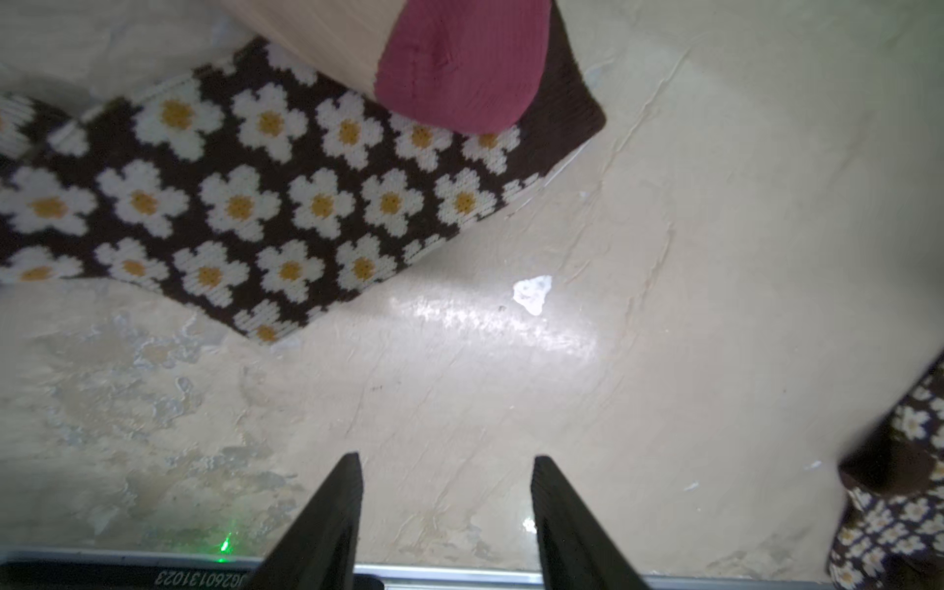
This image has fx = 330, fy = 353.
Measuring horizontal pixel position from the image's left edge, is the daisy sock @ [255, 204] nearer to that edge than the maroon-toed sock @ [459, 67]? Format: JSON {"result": "yes"}
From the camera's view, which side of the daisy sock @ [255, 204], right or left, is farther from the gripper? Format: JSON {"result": "left"}
